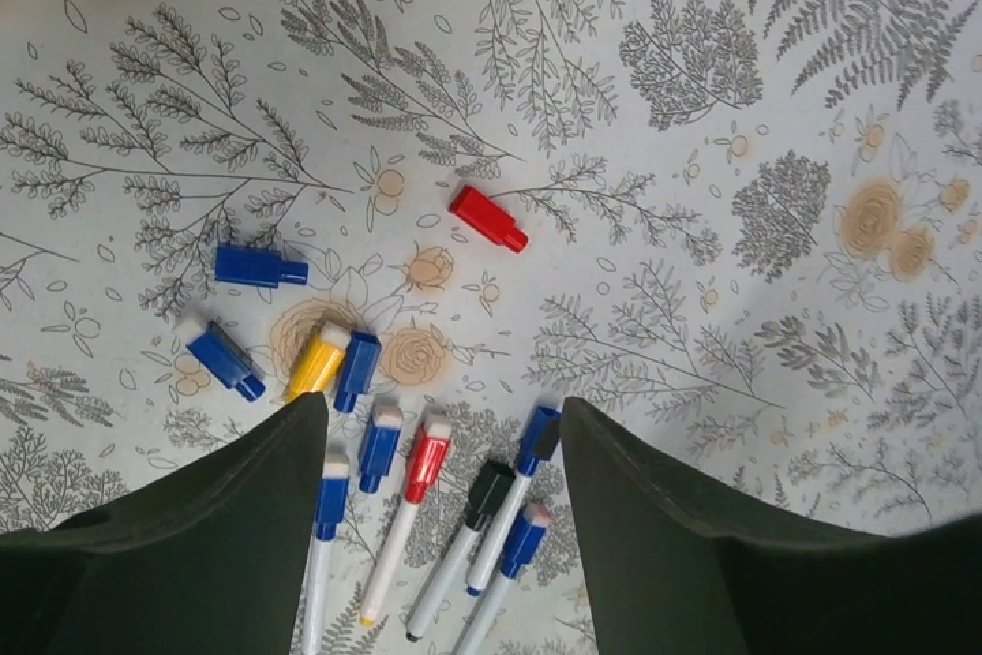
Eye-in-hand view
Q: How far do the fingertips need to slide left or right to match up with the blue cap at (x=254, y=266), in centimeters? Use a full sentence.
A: The lateral offset of the blue cap at (x=254, y=266) from the gripper fingertips is 7.2 cm to the left.
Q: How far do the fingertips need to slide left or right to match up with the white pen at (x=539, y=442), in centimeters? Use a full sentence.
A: The lateral offset of the white pen at (x=539, y=442) from the gripper fingertips is 4.1 cm to the right.
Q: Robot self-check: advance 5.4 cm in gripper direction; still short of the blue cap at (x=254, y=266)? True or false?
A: True.
